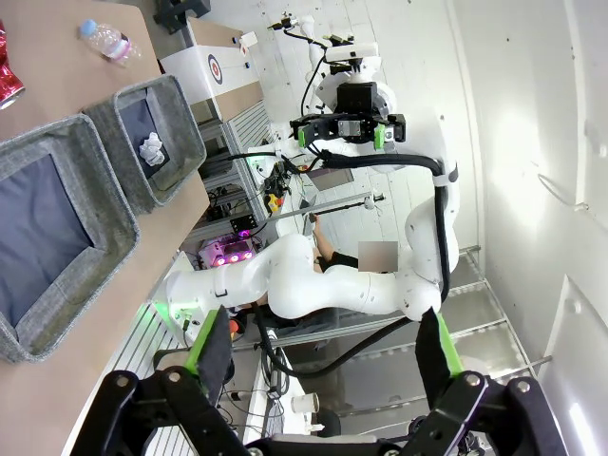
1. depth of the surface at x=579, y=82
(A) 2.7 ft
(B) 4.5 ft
(B)
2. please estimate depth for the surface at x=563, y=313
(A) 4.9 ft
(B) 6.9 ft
(B)
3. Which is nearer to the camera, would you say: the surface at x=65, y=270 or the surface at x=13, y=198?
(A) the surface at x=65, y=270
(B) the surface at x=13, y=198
(B)
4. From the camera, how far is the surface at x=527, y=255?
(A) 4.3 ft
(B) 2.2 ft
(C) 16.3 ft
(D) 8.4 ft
(D)
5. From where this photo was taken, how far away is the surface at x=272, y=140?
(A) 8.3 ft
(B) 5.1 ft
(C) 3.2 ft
(A)
